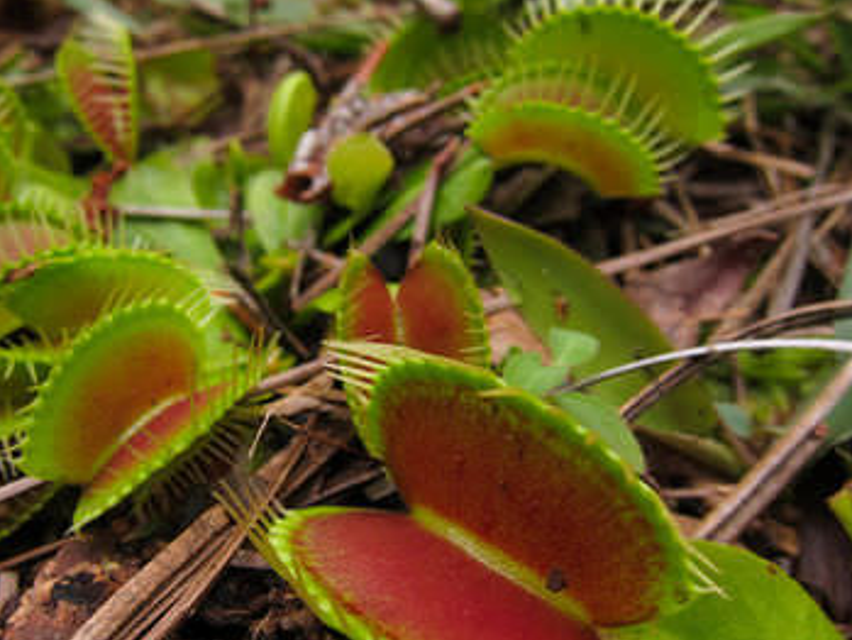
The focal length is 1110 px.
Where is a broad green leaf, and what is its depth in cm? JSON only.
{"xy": [587, 311], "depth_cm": 10.1}
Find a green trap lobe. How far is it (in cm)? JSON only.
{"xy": [450, 609], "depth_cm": 7.9}
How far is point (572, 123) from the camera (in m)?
0.104
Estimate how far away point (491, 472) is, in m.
0.080
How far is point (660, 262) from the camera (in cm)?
11.9
